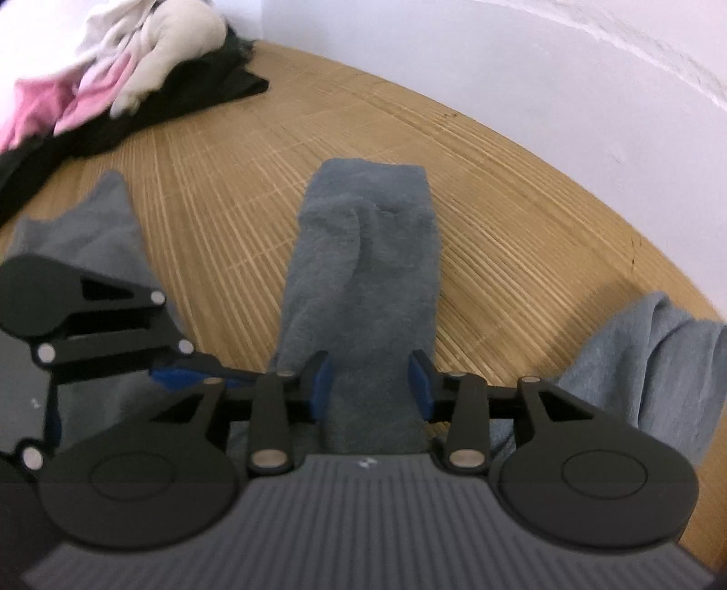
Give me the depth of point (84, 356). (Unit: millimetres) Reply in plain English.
Point (84, 356) lies at roughly 95mm from the camera.

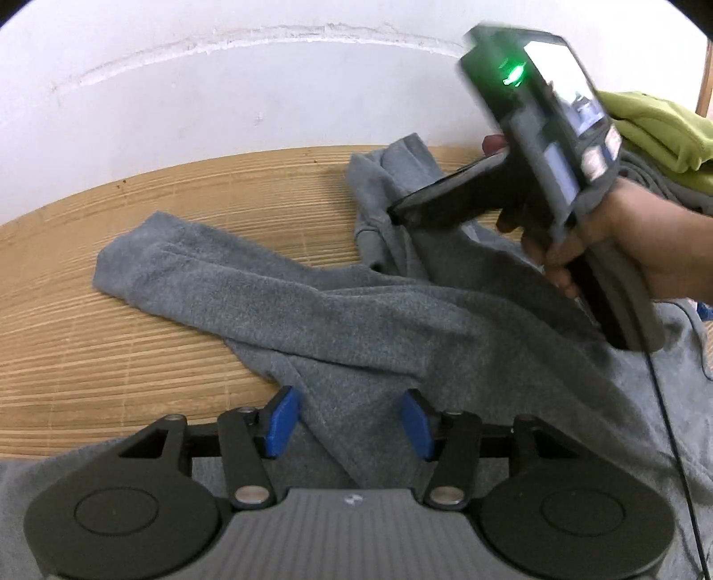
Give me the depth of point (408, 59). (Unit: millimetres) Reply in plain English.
Point (408, 59) lies at roughly 325mm from the camera.

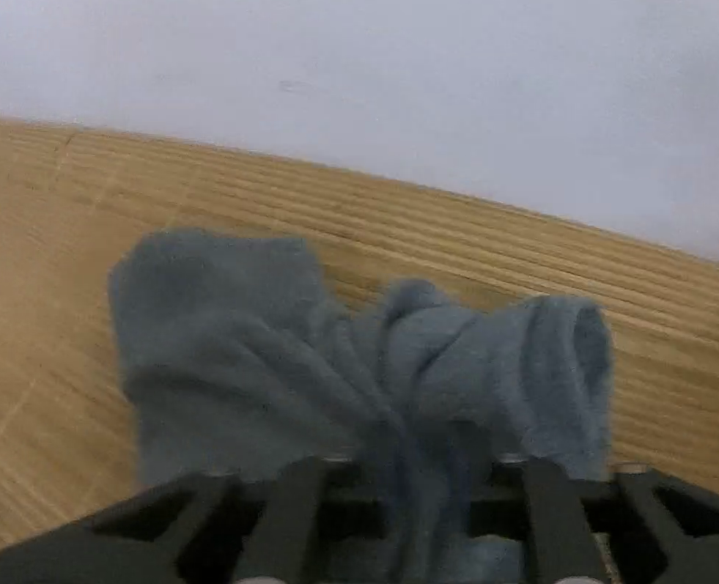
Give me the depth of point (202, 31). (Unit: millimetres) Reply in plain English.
Point (202, 31) lies at roughly 258mm from the camera.

